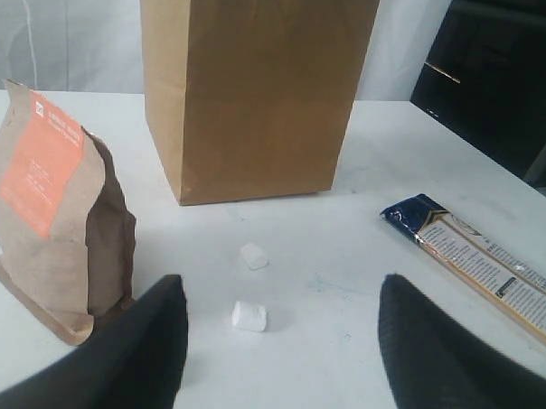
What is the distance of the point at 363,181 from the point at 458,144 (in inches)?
12.84

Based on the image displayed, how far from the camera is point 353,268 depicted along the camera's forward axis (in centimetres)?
50.1

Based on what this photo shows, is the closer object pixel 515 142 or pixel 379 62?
pixel 379 62

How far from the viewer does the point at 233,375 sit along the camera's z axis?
0.362m

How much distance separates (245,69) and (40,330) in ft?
0.977

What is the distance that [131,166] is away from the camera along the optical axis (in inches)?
22.45

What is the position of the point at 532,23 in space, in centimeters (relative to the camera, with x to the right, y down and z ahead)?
(107.4, -74.8, 181.6)

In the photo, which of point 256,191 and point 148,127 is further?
point 148,127

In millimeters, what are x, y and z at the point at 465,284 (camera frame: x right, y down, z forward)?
(224, 93, 521)

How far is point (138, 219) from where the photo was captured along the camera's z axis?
0.490 metres

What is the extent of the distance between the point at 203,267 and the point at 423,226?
283 millimetres

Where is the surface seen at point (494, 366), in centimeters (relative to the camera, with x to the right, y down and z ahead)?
(3.7, 2.7, 7.6)

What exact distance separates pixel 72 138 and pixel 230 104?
0.205 m

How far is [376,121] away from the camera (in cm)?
90.1

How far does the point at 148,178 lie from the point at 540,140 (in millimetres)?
2263

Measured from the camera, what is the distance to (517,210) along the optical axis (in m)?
0.706

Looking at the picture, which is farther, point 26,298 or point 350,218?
point 350,218

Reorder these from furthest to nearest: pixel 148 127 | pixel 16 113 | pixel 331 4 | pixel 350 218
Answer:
pixel 148 127
pixel 350 218
pixel 331 4
pixel 16 113

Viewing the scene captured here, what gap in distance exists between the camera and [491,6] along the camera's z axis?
1.692 metres

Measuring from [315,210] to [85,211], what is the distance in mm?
342

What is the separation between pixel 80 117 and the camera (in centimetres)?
64.0

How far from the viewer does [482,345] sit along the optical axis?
0.085m

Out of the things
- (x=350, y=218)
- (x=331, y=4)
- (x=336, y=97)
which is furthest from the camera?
(x=350, y=218)
